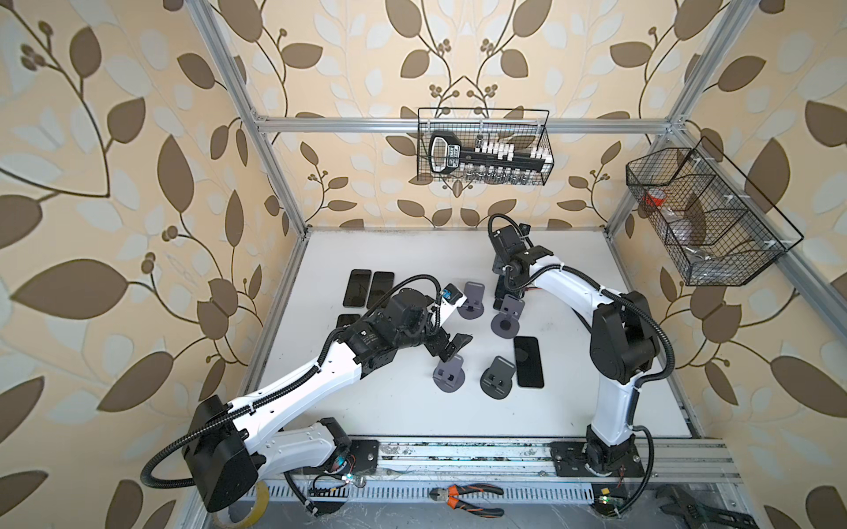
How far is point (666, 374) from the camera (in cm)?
48.1
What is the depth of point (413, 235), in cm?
122.2
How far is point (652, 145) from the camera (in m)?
0.99
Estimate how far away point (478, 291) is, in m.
0.95
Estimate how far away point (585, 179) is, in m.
1.10
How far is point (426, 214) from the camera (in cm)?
122.4
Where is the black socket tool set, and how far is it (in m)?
(447, 154), 0.862 m
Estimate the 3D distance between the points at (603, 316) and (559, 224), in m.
0.81
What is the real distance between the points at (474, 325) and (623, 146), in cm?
71.8
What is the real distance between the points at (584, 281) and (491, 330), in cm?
42.9
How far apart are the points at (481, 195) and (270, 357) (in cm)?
83.5
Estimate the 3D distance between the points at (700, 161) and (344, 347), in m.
0.94
